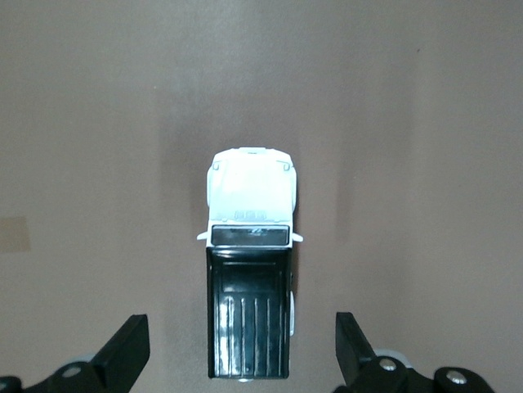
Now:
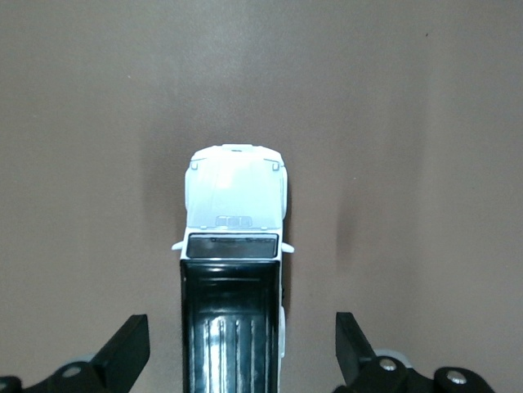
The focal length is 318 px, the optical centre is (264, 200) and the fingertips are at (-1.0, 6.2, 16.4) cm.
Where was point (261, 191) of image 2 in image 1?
[274, 189]
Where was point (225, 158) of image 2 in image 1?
[243, 159]
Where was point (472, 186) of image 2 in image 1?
[459, 184]
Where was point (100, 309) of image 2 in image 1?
[127, 294]
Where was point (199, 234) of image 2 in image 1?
[221, 226]
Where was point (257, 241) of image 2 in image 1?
[270, 232]
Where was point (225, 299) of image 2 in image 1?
[245, 281]
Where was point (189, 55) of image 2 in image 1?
[208, 68]
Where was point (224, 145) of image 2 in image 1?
[241, 148]
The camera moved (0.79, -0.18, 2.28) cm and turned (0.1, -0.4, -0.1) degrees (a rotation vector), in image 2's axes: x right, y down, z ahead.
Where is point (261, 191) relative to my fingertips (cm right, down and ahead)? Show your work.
Same point in image 1: (274, 189)
Lens distortion: small
Without the rotation = (274, 189) rotated by (-0.1, 0.4, 0.1) degrees = (276, 190)
Shift in x = 276 − 261 = 15 px
Pixels from centre = 276 − 264 = 12 px
Depth = (focal length × move right − pixels from centre × move ahead) / shift = (318 × 0.79 − 12 × 2.28) / 15 = (251.22 − 27.36) / 15 = 223.86 / 15 = 14.9 cm
Right of the camera = (x − centre x) × depth / focal length = (261 − 264) × 14.9 / 318 = -0.1 cm
Down from the camera = (y − centre y) × depth / focal length = (191 − 200) × 14.9 / 318 = -0.4 cm
From the fingertips = (right, down, depth) − fingertips = (-0.1, -0.4, 14.9) − (-1.0, 6.2, 16.4) = (0.9, -6.6, -1.5) cm
If I closed now, would that point be between the fingertips? no
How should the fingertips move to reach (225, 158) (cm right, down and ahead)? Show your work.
Same point in image 1: (243, 159)
Lens distortion: small
Without the rotation = (243, 159) rotated by (-0.1, 0.4, 0.1) degrees = (245, 160)
Shift in x = 245 − 225 = 20 px
Pixels from centre = 245 − 264 = -19 px
Depth = (focal length × move right − pixels from centre × move ahead) / shift = (318 × 0.79 − (-19) × 2.28) / 20 = (251.22 − (-43.32)) / 20 = 294.54 / 20 = 14.7 cm
Right of the camera = (x − centre x) × depth / focal length = (225 − 264) × 14.7 / 318 = -1.8 cm
Down from the camera = (y − centre y) × depth / focal length = (158 − 200) × 14.7 / 318 = -1.9 cm
From the fingertips = (right, down, depth) − fingertips = (-1.8, -1.9, 14.7) − (-1.0, 6.2, 16.4) = (-0.8, -8.1, -1.7) cm
If I closed now, would that point be between the fingertips? no
